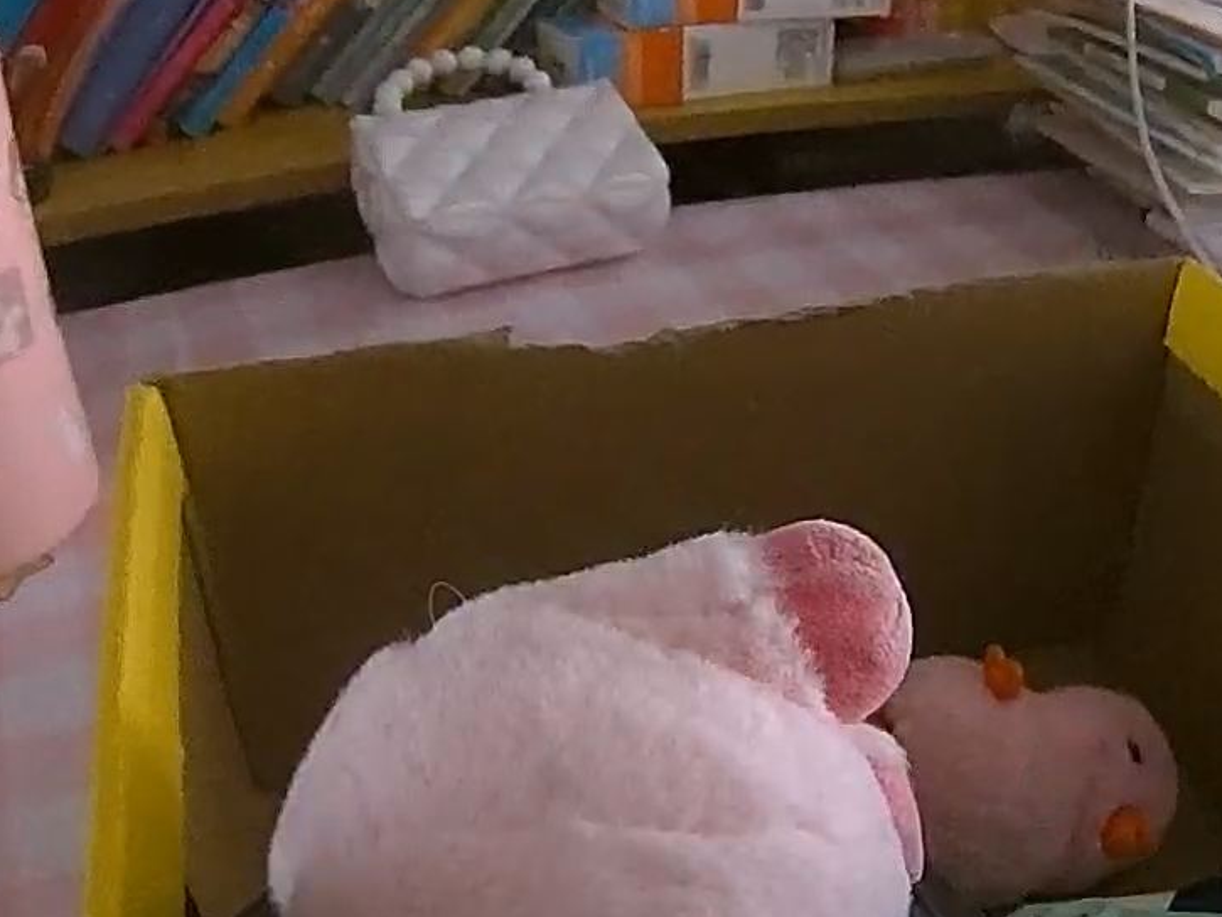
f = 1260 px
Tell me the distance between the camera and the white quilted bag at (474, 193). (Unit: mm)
Around 495 mm.
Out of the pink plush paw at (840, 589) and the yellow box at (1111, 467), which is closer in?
The pink plush paw is in front.
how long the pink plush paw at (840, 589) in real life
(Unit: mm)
That's around 20 mm.
